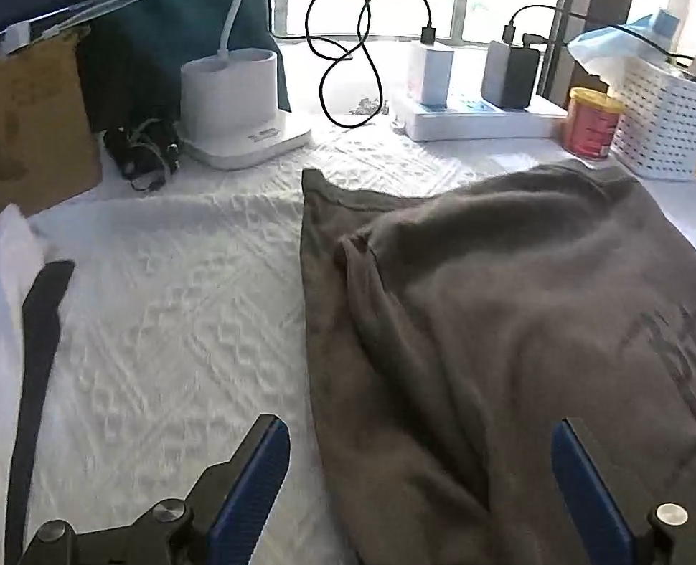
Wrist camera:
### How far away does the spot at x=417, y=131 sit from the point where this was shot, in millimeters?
377 millimeters

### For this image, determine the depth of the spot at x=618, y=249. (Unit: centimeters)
25 centimeters

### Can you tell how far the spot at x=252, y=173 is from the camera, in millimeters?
325 millimeters

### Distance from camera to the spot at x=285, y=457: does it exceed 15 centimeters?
no

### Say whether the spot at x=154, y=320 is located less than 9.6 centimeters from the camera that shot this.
no

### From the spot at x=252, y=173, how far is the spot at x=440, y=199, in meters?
0.15 meters

